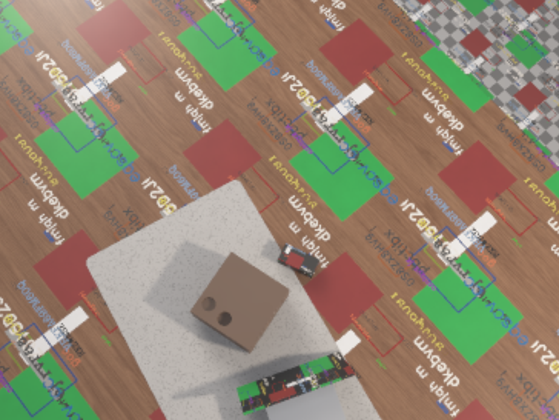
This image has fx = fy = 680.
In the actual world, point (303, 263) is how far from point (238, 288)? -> around 0.110 m
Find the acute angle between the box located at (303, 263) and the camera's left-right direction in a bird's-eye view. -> around 26 deg
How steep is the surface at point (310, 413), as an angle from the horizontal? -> around 0 deg
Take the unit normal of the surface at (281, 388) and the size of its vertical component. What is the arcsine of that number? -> around 28 deg
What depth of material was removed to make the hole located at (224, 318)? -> around 0.010 m
